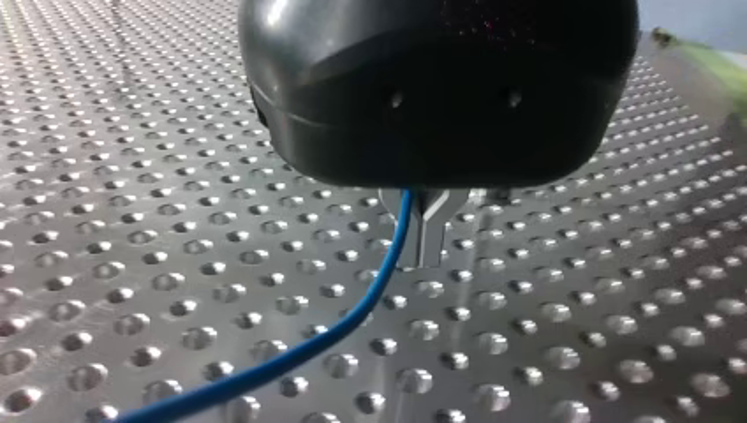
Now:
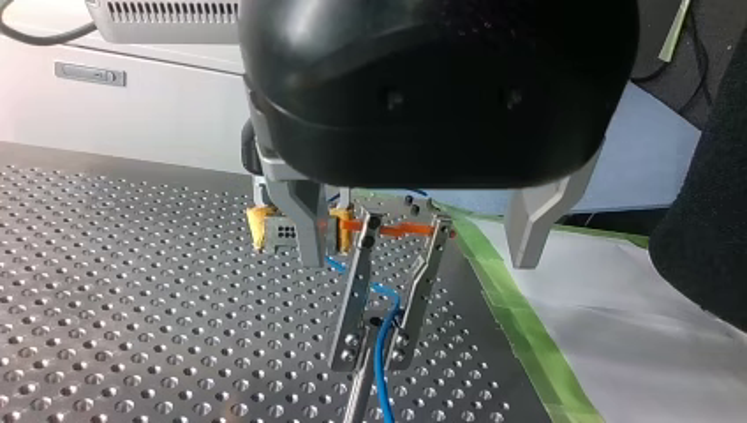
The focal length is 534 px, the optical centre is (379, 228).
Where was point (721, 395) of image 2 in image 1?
out of view
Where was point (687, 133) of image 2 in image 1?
out of view
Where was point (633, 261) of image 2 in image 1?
out of view
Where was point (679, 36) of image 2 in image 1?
out of view
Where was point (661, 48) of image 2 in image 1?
out of view
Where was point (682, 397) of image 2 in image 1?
out of view
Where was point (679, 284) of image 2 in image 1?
out of view
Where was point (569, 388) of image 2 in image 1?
out of view
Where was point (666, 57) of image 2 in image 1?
out of view
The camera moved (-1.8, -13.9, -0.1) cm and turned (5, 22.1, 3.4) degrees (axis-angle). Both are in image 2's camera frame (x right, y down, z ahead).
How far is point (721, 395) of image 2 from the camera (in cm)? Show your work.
In image 1: out of view, so can't triangulate
Depth by eye ~ 44.8 cm
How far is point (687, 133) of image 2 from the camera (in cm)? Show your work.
In image 1: out of view, so can't triangulate
Depth by eye ~ 93.5 cm
